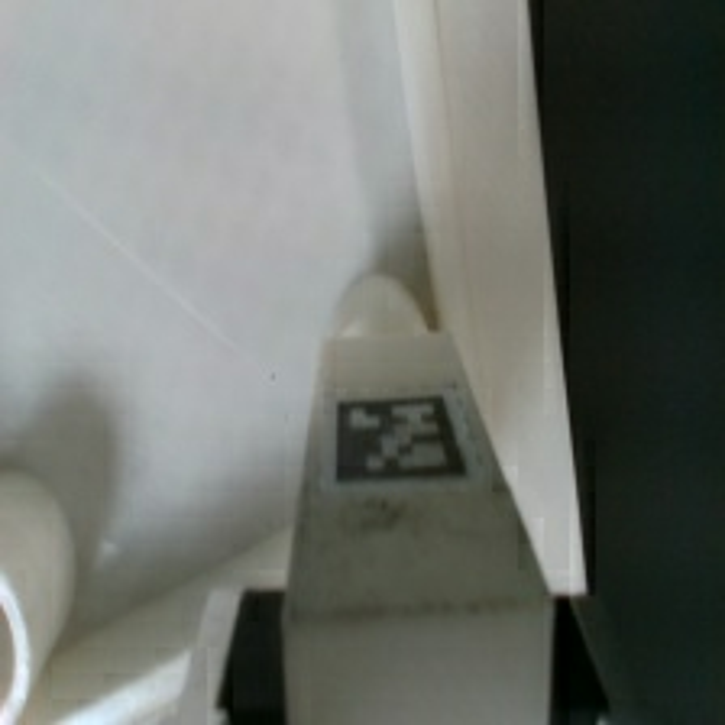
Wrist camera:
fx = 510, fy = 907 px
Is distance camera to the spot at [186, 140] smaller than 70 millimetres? no
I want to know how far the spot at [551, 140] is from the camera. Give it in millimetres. Its depth is about 149 millimetres.
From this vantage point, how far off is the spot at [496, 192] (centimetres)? It's about 12.3 centimetres away.
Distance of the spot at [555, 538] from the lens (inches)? Somewhere near 5.4 inches.
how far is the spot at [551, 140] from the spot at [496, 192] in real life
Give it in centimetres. It's about 3.7 centimetres.
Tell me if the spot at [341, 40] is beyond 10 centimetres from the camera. yes
